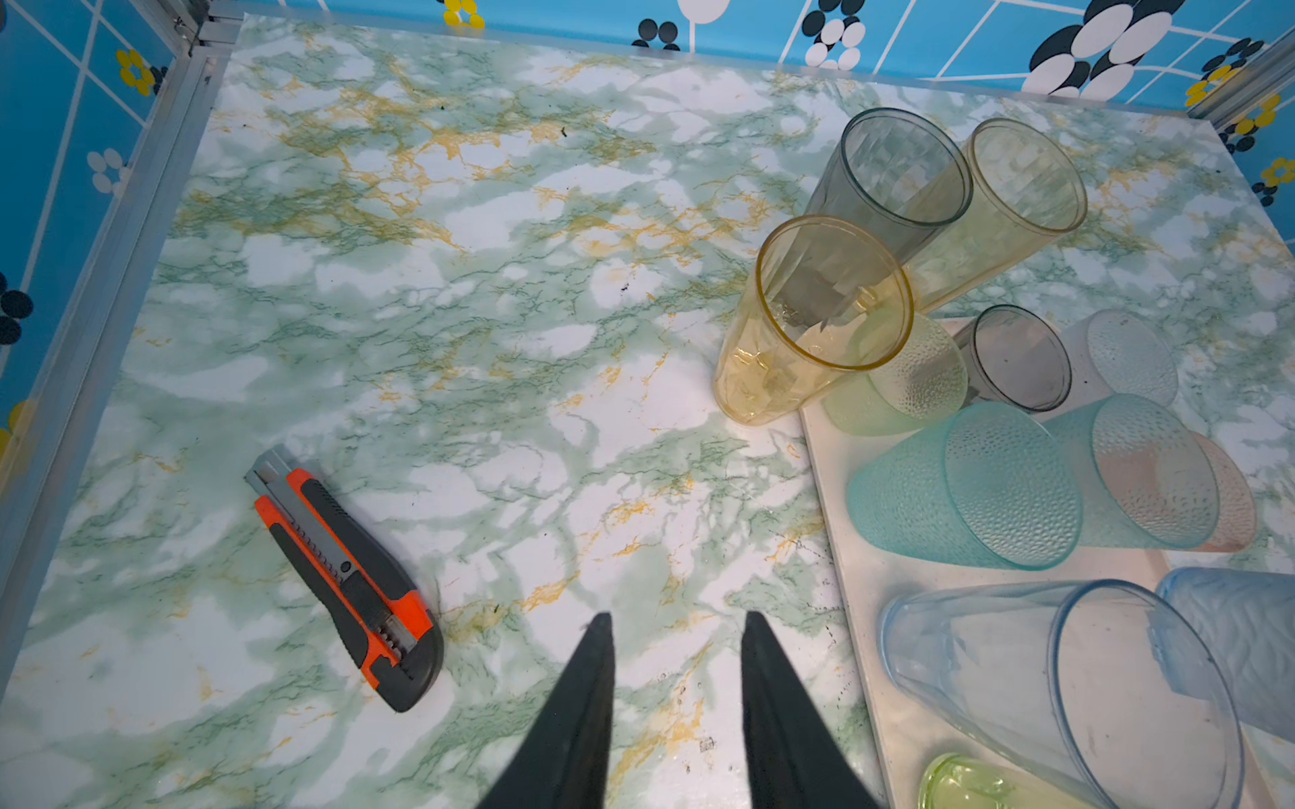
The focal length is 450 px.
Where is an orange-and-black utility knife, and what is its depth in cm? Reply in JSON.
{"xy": [388, 630], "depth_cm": 25.5}
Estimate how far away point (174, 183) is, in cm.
33.6
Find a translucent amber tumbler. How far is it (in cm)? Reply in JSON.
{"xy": [847, 290], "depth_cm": 27.1}
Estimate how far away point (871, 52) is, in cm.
52.7
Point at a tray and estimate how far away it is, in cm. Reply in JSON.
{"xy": [874, 574], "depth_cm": 31.7}
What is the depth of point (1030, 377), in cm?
31.0
